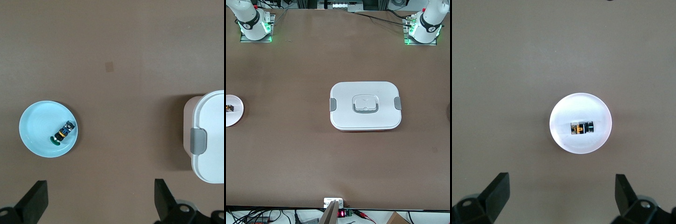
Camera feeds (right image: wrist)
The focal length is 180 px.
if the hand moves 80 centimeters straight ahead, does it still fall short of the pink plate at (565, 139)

nope

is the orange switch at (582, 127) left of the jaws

nope

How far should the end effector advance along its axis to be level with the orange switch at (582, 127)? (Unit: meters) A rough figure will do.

0.36 meters

